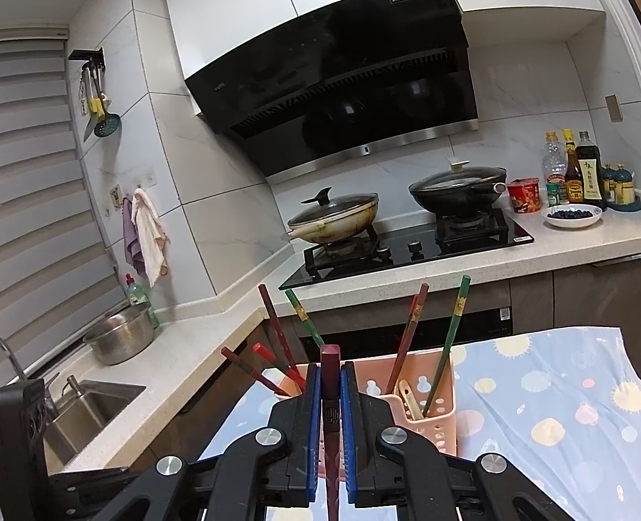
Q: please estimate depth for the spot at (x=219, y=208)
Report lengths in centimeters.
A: approx. 106 centimeters
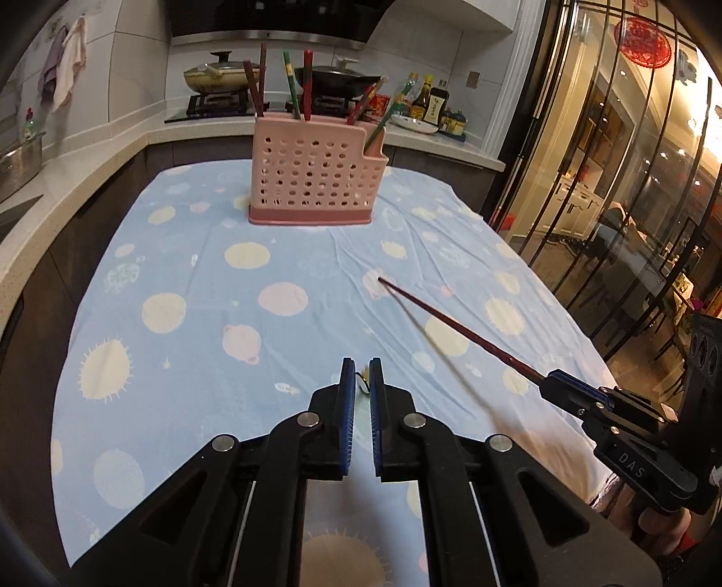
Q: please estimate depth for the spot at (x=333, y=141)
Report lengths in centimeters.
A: approx. 30 centimeters
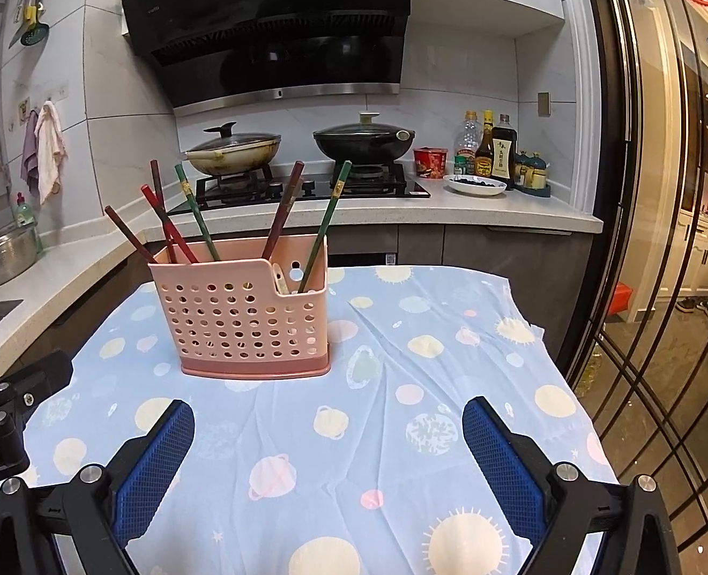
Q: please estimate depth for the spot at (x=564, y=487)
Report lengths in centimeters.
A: approx. 6 centimeters
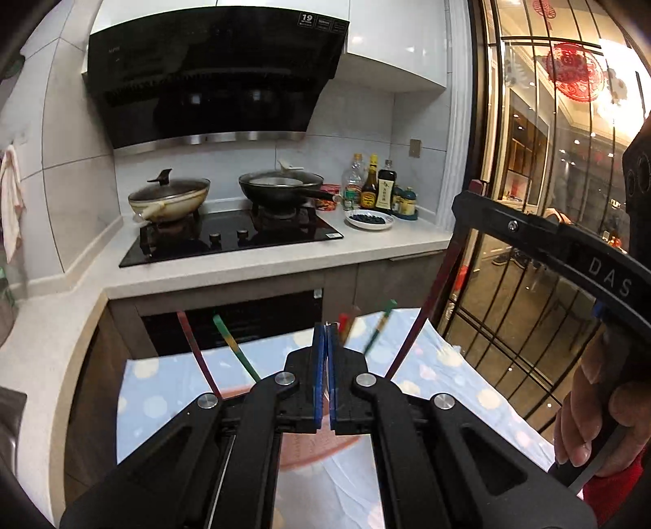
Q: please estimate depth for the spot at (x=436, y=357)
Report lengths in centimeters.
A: approx. 47 centimeters
